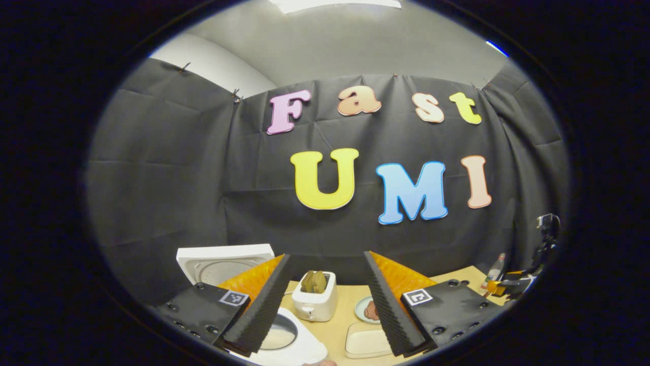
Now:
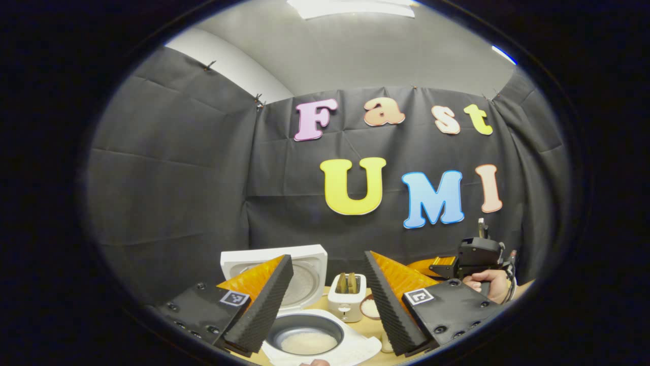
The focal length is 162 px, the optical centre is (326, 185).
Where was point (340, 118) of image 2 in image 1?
[313, 108]
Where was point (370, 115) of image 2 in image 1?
[344, 104]
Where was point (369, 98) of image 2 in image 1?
[344, 87]
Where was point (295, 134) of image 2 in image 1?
[268, 127]
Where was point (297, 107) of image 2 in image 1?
[271, 100]
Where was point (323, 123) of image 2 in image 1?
[295, 115]
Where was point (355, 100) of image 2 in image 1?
[329, 90]
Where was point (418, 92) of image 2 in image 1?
[398, 79]
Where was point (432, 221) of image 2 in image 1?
[411, 217]
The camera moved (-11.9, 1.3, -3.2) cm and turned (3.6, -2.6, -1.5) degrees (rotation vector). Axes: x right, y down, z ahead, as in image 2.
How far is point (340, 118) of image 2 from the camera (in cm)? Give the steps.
In image 1: (313, 108)
Lens distortion: too large to triangulate
Depth by eye ≈ 97.8 cm
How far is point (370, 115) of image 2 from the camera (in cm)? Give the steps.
In image 1: (344, 104)
Lens distortion: too large to triangulate
Depth by eye ≈ 91.8 cm
